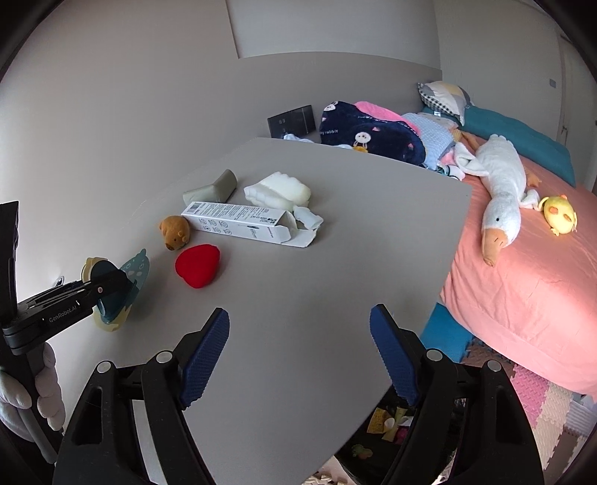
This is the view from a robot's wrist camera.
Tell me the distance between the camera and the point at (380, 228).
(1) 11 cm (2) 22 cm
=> (2) 22 cm
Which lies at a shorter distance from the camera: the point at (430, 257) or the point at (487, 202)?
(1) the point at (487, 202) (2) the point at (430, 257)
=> (2) the point at (430, 257)
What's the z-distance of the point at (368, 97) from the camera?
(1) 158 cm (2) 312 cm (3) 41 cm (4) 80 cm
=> (4) 80 cm
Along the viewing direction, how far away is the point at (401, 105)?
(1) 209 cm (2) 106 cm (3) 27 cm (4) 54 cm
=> (2) 106 cm
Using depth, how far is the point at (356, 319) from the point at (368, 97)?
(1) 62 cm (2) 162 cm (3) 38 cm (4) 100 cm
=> (4) 100 cm
